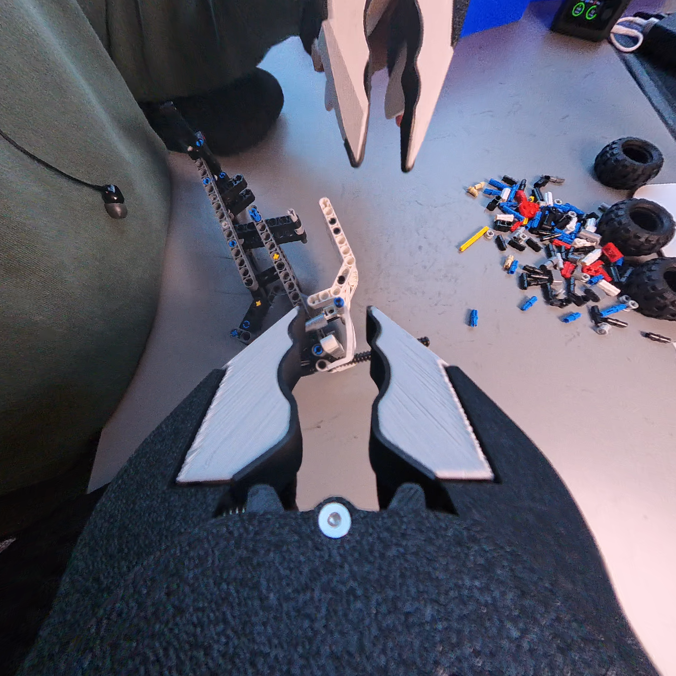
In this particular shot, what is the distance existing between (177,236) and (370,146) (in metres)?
0.229

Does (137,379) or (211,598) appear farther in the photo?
(137,379)

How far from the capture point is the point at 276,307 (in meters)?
0.246

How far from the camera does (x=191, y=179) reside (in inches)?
11.69

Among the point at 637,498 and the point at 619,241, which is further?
the point at 619,241

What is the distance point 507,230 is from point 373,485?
0.867 feet

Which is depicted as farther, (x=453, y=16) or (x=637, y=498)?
(x=637, y=498)

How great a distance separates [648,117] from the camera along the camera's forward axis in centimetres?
34.4

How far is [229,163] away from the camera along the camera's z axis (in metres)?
0.305

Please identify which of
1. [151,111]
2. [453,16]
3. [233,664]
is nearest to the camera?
[233,664]

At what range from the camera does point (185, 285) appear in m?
0.252

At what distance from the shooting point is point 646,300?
0.777 ft

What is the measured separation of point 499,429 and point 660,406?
10.05 inches

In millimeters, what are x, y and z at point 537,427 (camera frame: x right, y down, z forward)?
(150, 67, 213)

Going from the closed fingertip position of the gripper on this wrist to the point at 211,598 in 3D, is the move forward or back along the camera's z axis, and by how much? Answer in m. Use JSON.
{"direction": "back", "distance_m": 0.110}

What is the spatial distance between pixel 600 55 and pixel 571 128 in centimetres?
17.4

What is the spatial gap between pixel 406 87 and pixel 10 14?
0.745 ft

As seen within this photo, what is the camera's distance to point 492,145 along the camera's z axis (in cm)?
32.3

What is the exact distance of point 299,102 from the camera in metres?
0.344

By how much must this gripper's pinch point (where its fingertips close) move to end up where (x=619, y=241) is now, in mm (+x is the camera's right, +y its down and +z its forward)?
(256, -73, 105)

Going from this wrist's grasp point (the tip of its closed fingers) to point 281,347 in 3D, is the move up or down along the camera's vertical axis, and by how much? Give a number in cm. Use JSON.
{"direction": "down", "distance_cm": 1.8}

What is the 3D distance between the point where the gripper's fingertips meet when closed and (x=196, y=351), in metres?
0.141

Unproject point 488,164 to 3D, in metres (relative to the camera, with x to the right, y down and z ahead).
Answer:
(0.165, -0.191, 0.312)

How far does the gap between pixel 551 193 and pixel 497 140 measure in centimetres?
8.9

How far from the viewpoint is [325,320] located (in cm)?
16.5

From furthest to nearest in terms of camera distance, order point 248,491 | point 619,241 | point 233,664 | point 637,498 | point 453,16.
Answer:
point 619,241
point 637,498
point 453,16
point 248,491
point 233,664

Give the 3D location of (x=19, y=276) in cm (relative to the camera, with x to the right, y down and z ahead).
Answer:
(-16.9, -3.3, 15.1)
